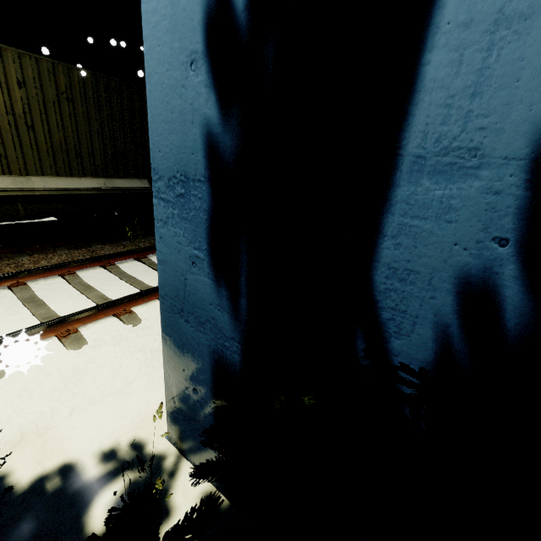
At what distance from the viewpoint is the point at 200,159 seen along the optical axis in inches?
57.6

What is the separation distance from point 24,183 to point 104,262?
7.97ft

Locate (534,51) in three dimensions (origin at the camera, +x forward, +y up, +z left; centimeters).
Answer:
(102, 82, -99)

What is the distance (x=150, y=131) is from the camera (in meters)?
1.65

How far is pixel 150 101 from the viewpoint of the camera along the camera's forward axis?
158 cm

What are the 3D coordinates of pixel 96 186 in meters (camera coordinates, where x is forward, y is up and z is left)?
(7.00, 2.18, 4.49)

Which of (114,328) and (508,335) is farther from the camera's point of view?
(114,328)

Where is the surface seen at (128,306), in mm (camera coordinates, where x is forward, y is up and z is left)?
(4375, -581, 2304)

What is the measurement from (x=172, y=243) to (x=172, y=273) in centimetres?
22

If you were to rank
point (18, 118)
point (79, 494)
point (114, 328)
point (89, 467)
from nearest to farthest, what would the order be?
point (79, 494)
point (89, 467)
point (114, 328)
point (18, 118)

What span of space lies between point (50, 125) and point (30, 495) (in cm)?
710

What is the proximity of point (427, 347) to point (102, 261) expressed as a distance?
20.8 feet

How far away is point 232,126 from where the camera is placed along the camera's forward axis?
129 cm

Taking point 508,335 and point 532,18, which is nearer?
point 532,18

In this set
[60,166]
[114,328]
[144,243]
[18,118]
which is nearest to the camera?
[114,328]

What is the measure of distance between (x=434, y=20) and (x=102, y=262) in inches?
256

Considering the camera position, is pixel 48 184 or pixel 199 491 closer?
pixel 199 491

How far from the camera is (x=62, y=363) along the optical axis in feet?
10.7

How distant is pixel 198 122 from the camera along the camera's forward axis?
141cm

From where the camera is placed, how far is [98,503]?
2119 millimetres

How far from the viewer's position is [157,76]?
150cm

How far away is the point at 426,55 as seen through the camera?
47.2 inches

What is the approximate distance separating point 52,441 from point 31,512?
0.60 metres
